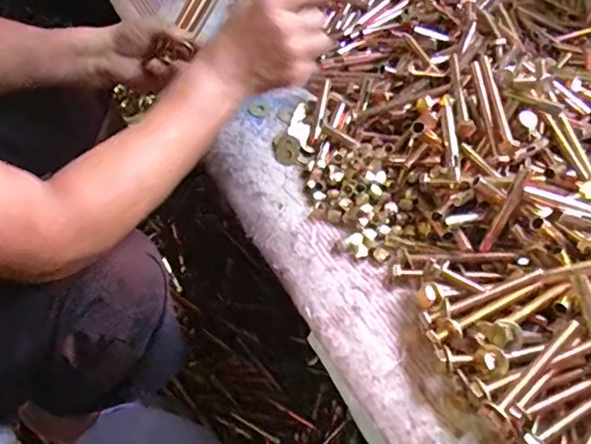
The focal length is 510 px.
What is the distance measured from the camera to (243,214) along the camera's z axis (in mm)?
535

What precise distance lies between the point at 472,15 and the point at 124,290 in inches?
19.59

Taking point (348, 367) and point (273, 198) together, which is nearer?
point (348, 367)

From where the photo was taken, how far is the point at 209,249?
2.863 feet

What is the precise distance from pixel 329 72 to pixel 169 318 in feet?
1.129

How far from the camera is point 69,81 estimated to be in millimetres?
560

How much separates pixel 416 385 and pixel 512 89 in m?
0.291

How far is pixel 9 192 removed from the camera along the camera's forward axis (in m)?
0.363

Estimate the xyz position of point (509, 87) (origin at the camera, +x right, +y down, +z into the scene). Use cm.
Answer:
(20.4, -12.8, 49.1)

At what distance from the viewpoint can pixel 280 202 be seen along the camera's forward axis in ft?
1.712

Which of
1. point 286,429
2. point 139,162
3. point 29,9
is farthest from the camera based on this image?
point 29,9

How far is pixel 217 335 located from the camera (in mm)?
795

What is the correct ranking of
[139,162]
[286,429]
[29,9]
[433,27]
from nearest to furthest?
[139,162] < [433,27] < [286,429] < [29,9]

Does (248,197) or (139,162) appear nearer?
(139,162)

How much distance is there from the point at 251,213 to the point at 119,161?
0.510 feet

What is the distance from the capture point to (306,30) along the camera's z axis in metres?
0.459

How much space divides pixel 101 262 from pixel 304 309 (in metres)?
0.180

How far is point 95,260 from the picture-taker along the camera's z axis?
0.429 metres

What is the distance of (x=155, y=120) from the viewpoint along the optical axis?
430 millimetres

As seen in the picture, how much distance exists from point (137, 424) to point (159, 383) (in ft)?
0.959

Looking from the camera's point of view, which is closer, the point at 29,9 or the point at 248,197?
the point at 248,197

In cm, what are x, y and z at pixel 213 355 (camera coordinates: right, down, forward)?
(-12.7, 20.6, 79.4)

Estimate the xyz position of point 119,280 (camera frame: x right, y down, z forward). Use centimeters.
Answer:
(-15.5, 5.1, 45.1)
